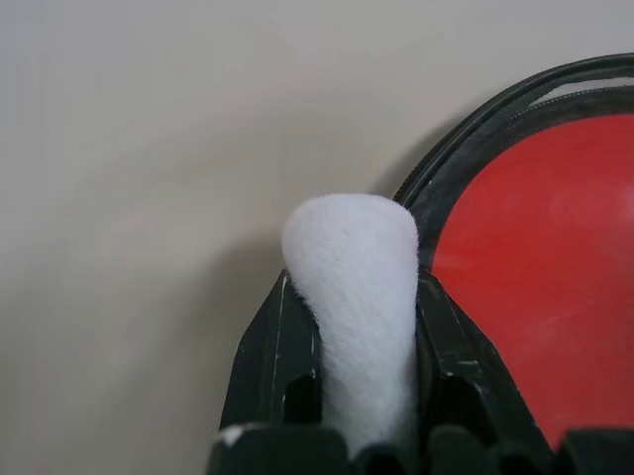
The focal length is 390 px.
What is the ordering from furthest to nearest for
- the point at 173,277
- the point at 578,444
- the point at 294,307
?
the point at 173,277 > the point at 294,307 > the point at 578,444

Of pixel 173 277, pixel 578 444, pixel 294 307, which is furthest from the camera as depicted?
pixel 173 277

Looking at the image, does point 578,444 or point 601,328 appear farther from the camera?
point 601,328

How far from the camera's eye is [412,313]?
72 millimetres

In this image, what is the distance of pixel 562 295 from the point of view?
4.96 inches

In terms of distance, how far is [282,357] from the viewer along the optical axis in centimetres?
6.2

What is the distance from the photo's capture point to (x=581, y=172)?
0.133 metres

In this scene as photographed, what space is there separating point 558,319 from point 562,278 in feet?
0.044

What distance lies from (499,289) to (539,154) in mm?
49

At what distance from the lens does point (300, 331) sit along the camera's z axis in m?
0.067

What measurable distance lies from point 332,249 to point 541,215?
9.3cm

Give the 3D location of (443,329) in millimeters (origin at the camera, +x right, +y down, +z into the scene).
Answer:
(22, 16, 69)

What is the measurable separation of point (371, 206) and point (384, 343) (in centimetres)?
2.6

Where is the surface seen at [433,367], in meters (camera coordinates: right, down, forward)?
(0.019, 0.021, 0.063)

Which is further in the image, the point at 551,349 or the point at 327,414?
the point at 551,349

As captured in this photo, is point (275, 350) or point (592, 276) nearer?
point (275, 350)

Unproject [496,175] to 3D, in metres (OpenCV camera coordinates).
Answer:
(0.059, -0.021, 0.127)

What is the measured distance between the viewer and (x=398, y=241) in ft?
0.244

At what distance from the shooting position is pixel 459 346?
0.215 ft

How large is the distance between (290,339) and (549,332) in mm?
101

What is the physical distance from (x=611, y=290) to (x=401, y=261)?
0.320 feet

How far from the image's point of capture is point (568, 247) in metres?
0.128

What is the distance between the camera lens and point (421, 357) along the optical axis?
0.221ft
